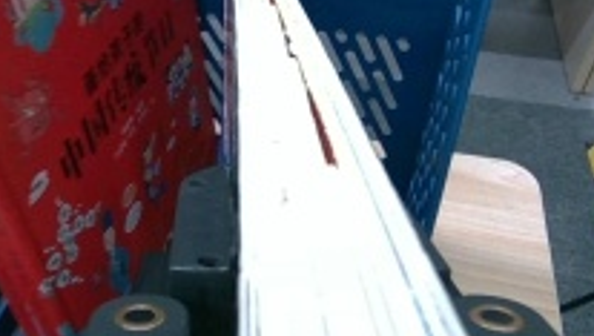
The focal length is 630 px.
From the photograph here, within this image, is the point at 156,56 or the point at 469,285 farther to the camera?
the point at 469,285

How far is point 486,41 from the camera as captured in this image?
1.790 metres

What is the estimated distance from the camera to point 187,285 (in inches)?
3.16

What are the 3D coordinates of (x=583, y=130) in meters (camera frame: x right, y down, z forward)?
(0.654, -0.085, 1.517)

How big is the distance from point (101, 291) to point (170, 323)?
18.9 cm

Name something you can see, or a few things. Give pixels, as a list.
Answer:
- white book (337, 265)

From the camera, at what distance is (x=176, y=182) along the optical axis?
31.7cm

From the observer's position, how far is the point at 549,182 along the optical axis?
1382mm

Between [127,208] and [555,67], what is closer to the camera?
[127,208]

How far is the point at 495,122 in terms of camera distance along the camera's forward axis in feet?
5.022

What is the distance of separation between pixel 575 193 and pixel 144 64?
4.167 ft

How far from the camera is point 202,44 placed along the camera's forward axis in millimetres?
335

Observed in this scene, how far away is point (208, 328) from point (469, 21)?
18.7 centimetres

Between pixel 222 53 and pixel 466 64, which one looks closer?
pixel 466 64

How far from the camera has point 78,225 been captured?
22.5 centimetres

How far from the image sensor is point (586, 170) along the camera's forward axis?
1.417 metres

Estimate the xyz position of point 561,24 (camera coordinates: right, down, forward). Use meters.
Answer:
(0.712, -0.391, 1.794)
